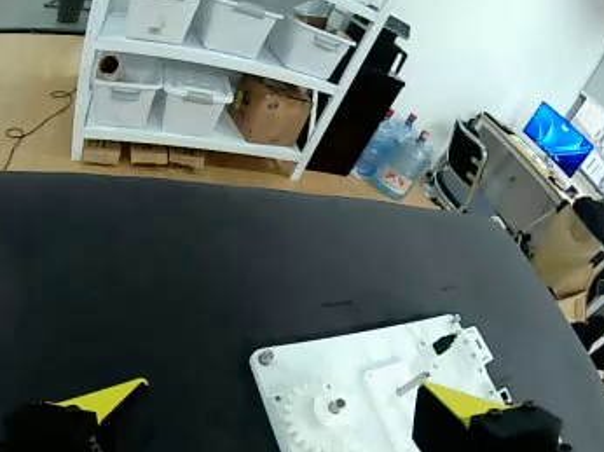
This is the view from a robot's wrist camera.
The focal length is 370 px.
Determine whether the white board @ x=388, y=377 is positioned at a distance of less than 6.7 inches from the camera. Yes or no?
No.
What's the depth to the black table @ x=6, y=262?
9.1 inches.
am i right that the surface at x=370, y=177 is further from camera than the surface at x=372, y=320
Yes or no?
Yes.
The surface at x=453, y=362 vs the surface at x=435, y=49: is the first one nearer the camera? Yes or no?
Yes.
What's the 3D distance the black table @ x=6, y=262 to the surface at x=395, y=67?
77.7 inches.
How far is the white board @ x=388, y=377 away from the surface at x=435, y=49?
91.7 inches.
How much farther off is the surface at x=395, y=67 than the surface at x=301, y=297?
57.4 inches.
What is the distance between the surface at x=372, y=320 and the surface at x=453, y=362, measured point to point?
4.7 inches.
